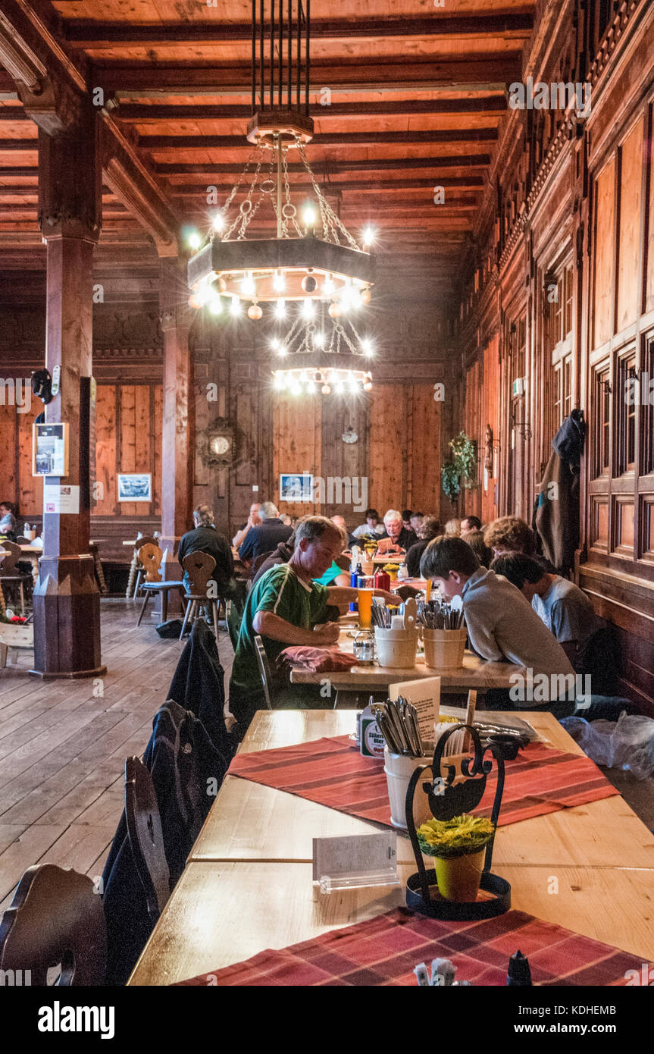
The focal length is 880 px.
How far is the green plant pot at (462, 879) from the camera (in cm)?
138.3
